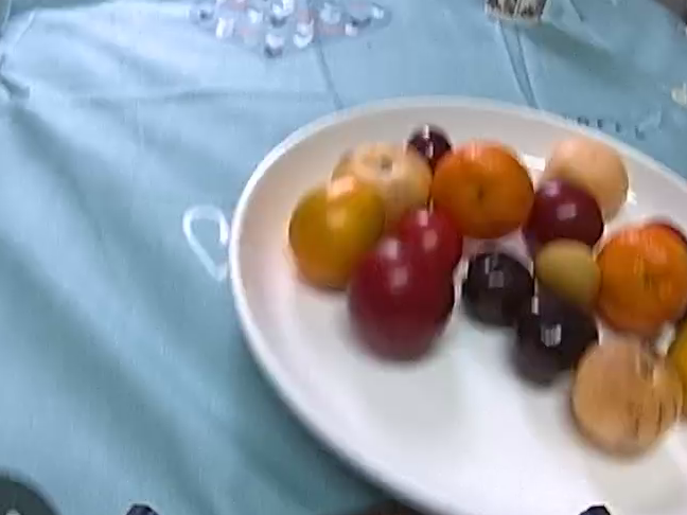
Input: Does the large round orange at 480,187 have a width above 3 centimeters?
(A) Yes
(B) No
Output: A
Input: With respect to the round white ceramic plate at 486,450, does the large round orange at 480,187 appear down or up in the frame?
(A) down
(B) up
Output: B
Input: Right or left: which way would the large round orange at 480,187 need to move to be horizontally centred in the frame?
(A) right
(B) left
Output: B
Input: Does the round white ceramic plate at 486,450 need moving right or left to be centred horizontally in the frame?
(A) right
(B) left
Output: B
